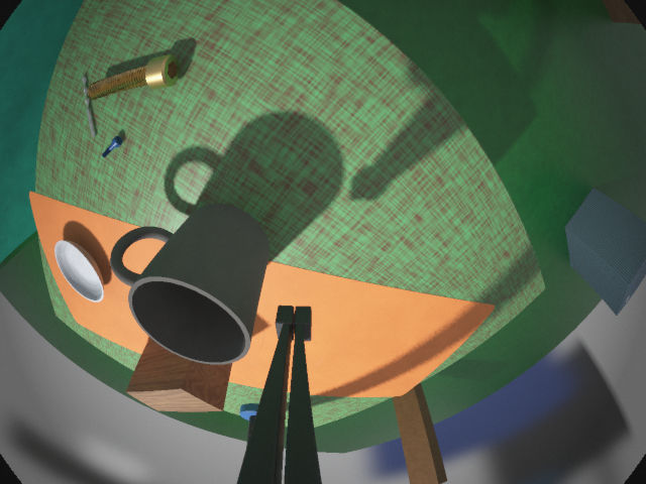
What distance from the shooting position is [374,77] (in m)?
0.137

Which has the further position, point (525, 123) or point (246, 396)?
point (525, 123)

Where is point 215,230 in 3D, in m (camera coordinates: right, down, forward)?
(-0.071, -0.008, 0.148)

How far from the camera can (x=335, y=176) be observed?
17.6 centimetres

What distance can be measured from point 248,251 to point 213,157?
0.255 feet

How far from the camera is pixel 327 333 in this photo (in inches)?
10.73

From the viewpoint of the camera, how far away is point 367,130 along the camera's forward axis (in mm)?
158

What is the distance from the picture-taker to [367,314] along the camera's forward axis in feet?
0.846

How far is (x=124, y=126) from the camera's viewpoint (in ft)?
0.448

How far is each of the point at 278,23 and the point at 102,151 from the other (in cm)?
18.7

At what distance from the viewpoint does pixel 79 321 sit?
0.274 meters

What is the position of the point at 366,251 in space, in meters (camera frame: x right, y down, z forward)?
(0.039, 0.009, 0.213)

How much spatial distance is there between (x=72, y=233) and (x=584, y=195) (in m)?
2.247

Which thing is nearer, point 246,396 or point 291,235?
point 291,235

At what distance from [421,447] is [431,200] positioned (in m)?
1.503

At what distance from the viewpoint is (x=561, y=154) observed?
0.785 metres

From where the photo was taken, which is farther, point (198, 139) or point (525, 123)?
point (525, 123)
